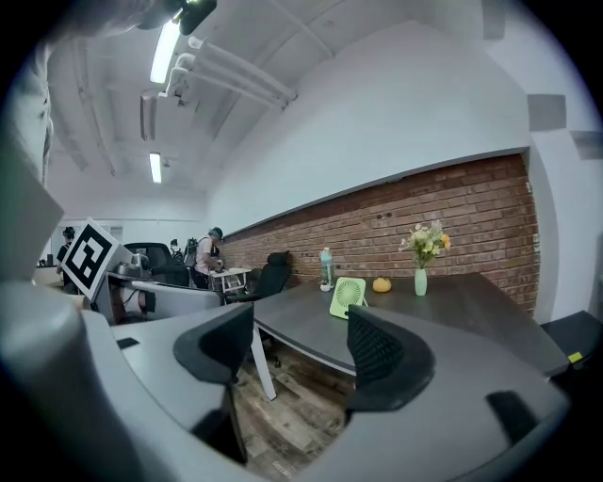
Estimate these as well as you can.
Question: point <189, 181> vs point <377, 197>, which is further away
Answer: Point <189, 181>

Question: Which one is more distant from the lens: point <413, 237> or point <397, 187>?
Answer: Point <397, 187>

Question: Report the point-to-point distance between point <377, 197> and point <397, 187>. I need it in mm.
Answer: 156 millimetres

